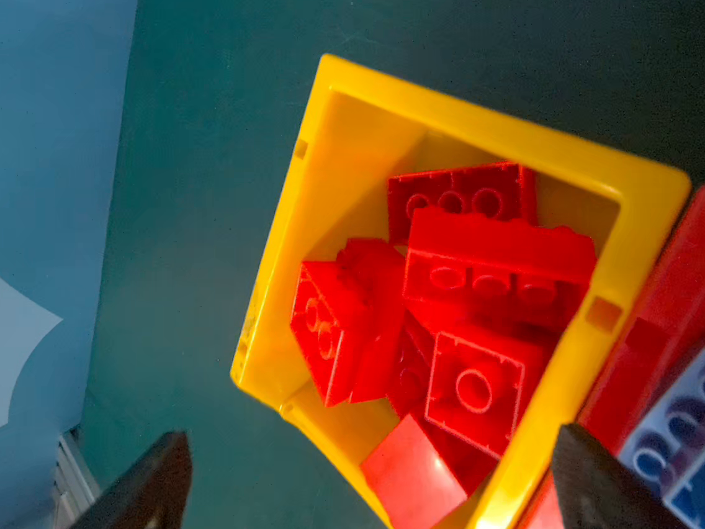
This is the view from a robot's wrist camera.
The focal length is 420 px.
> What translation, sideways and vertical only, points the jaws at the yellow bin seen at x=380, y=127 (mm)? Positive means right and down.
[+12, -42]
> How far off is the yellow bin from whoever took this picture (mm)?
167
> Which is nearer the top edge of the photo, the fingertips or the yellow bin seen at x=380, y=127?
the yellow bin seen at x=380, y=127
